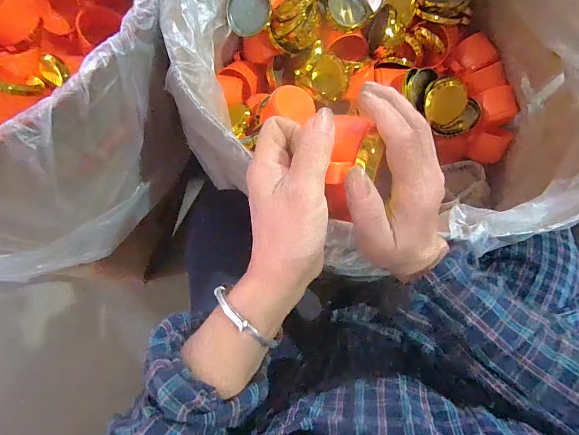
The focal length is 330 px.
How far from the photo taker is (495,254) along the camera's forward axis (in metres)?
0.450

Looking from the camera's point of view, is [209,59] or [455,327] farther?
[209,59]

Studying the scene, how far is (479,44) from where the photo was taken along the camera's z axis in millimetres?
660

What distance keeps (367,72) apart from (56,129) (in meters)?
0.528

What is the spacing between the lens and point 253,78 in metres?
0.711

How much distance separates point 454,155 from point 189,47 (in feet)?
1.962

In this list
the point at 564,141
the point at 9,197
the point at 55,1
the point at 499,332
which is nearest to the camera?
the point at 499,332

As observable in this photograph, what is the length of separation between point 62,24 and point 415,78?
2.314ft

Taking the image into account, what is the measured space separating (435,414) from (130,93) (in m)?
0.453

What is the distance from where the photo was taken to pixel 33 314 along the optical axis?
0.812m

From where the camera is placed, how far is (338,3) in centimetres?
60.0

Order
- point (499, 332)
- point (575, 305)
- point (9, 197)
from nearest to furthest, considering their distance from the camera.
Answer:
point (499, 332) → point (9, 197) → point (575, 305)

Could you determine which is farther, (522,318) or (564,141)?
(564,141)

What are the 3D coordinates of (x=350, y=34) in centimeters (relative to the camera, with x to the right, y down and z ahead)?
(11.8, -35.0, 61.7)

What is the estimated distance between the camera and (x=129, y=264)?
0.764 m

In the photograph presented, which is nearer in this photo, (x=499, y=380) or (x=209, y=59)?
(x=499, y=380)

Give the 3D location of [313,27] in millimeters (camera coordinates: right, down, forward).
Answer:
(45, -357, 605)

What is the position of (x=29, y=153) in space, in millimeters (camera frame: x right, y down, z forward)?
(-271, -67, 341)

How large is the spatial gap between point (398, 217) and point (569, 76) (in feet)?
1.491

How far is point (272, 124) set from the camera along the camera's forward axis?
23.6 cm

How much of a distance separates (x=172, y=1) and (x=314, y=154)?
1.072ft

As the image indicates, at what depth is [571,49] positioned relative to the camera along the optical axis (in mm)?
465

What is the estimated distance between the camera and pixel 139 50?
0.379 m
